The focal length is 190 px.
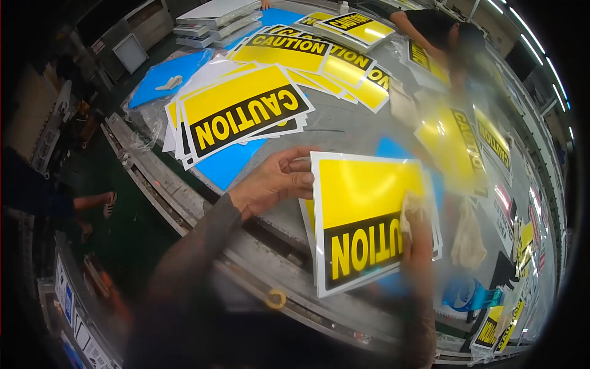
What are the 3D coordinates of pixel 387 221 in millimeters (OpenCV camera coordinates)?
(208, 75, 358)

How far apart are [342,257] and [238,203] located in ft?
0.67

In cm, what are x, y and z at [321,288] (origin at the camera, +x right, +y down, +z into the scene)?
(5.6, 17.6, 28.8)

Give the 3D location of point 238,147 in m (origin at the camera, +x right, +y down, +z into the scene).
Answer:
(-0.127, -0.095, 0.453)

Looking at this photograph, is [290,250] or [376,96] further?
[376,96]

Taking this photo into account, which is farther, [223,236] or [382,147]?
[382,147]

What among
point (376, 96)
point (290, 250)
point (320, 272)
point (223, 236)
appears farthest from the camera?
point (376, 96)

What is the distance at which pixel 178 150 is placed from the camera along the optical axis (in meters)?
0.45

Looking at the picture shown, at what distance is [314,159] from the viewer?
29.4 centimetres

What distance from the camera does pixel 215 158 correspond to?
17.50 inches

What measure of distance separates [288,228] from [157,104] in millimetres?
617

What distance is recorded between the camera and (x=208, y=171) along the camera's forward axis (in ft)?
1.43

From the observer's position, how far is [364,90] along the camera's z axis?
0.51 m

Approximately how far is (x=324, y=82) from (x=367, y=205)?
1.310ft

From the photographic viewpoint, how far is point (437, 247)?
35.6 cm

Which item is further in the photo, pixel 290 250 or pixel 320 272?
pixel 290 250

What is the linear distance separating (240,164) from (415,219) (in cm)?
43.3

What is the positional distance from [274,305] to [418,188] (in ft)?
1.38

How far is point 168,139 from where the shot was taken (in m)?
0.46

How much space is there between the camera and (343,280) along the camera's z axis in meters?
0.31

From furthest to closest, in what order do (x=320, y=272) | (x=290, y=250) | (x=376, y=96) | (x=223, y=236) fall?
1. (x=376, y=96)
2. (x=290, y=250)
3. (x=223, y=236)
4. (x=320, y=272)

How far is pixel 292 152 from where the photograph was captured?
0.32 meters

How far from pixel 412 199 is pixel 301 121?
1.119ft
